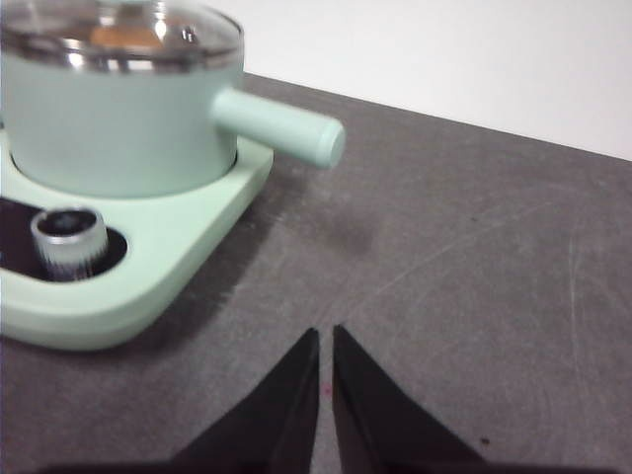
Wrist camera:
distance from camera to the spot at <261, 390>? (in cm) A rough figure will do. Just the number.
9
Quick check: how far is the spot at <7, 183> from the spot at <61, 236>? (in cm) A rough figure will do. Just the number.
10
Distance from camera: which is greater, the spot at <7, 183> or the spot at <289, 172>?
spot at <289, 172>
I'd like to know the distance between the spot at <166, 95> and the spot at <261, 390>. (in cm) A rough figure will do. Just the number.
21
Give me the range from the camera to the spot at <61, 236>. (in cm) A rough figure will do. Just the number.
22
depth of the spot at <166, 95>
(in cm) A rough figure will do. Just the number.
25
